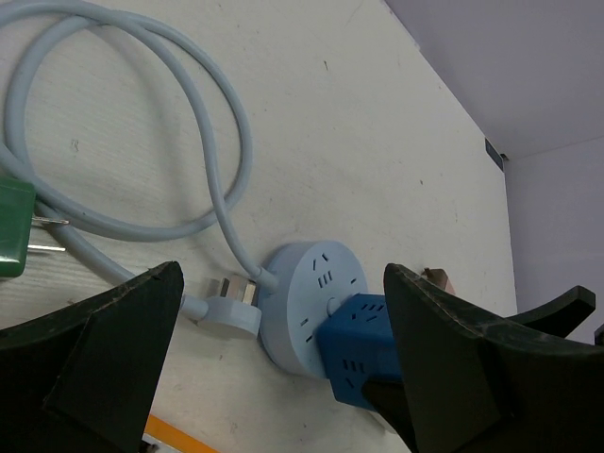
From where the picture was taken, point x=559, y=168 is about 779 mm away.
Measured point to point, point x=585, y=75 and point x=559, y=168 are 229 mm apart.
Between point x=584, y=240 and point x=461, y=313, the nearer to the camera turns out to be point x=461, y=313.
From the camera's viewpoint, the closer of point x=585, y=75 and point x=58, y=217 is point x=58, y=217.
